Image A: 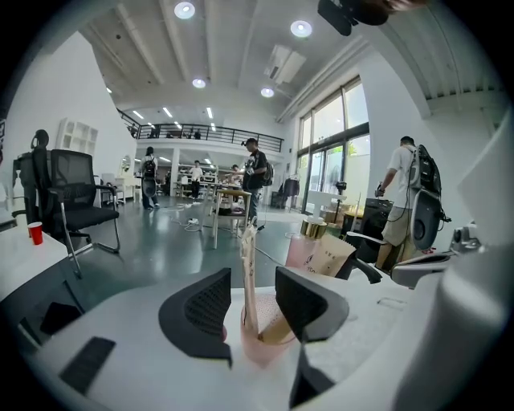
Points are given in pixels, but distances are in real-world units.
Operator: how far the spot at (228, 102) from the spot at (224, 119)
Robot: 3.0 ft
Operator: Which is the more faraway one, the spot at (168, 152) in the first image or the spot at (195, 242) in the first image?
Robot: the spot at (168, 152) in the first image
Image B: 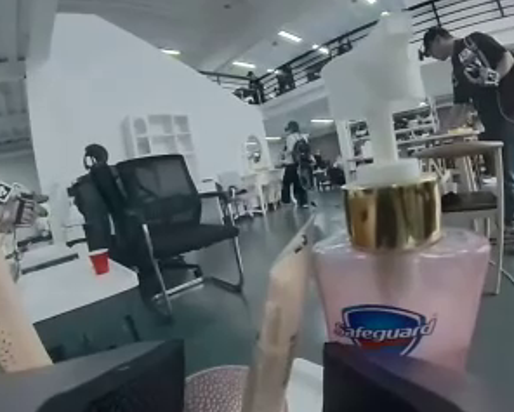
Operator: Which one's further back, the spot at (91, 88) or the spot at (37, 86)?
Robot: the spot at (91, 88)
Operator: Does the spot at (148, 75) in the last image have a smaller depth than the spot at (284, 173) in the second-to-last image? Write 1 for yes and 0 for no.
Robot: 1
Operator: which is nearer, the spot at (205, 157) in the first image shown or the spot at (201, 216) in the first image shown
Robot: the spot at (201, 216) in the first image shown
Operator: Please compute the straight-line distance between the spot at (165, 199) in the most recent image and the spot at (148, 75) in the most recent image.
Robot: 9.7 ft
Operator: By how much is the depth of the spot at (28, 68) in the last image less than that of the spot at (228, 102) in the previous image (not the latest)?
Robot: 9.4 ft
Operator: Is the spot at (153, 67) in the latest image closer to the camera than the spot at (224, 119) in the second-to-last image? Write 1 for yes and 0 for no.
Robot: 1
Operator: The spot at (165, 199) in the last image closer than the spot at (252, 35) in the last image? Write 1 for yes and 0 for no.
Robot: 1
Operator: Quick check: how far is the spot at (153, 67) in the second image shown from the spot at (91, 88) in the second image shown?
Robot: 3.6 ft
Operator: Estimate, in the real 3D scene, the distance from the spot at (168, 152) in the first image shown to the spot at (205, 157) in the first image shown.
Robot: 6.2 ft
